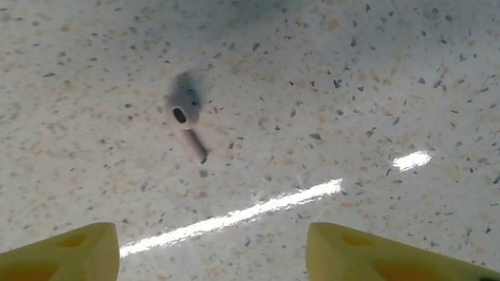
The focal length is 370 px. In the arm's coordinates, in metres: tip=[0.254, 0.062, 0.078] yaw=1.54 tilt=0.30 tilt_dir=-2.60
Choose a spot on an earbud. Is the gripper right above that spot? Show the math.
Earbud: at (183, 111)
Where the gripper would land: (237, 153)
Gap right in the image ≈ -0.019 m
Gap up in the image ≈ 0.021 m
Image right, in the arm's axes = (cos(yaw), sin(yaw)) = (cos(1.54), sin(1.54)) = (0.031, 1.000)
Image up, in the arm's axes = (-sin(yaw), cos(yaw)) = (-1.000, 0.031)
Move = gap right * image right + gap up * image up = -0.019 * (0.031, 1.000) + 0.021 * (-1.000, 0.031) = (-0.022, -0.018) m
New position = tip + move = (0.254, 0.062) + (-0.022, -0.018) = (0.232, 0.044) m
Distance to move = sqrt((-0.022)^2 + (-0.018)^2) = 0.028 m
Lined up (within 0.02 m)? 0.028 >= 0.02, so no
